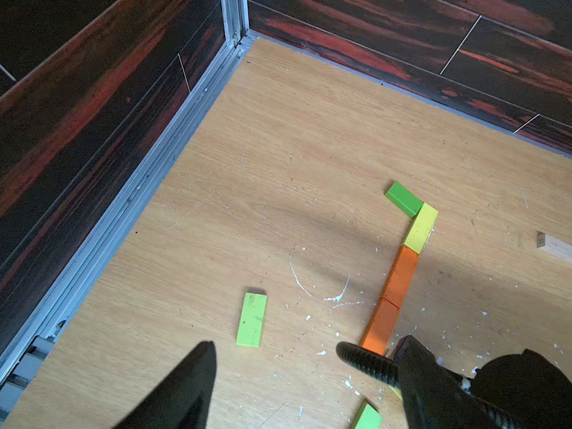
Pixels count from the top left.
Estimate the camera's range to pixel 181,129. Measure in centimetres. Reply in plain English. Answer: The distance between the lens and pixel 181,129 is 46.7 cm.
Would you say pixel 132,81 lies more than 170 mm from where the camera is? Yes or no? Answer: Yes.
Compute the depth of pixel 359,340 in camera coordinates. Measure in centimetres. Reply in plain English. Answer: Pixel 359,340 lies at roughly 33.2 cm from the camera.
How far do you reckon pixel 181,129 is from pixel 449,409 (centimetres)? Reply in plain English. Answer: A straight line from pixel 181,129 to pixel 449,409 would be 51.0 cm long.
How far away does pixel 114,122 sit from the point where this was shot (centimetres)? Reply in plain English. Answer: Pixel 114,122 lies at roughly 36.8 cm from the camera.
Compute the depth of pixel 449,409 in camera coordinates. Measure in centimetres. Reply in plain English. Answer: The distance between the lens and pixel 449,409 is 6.0 cm.
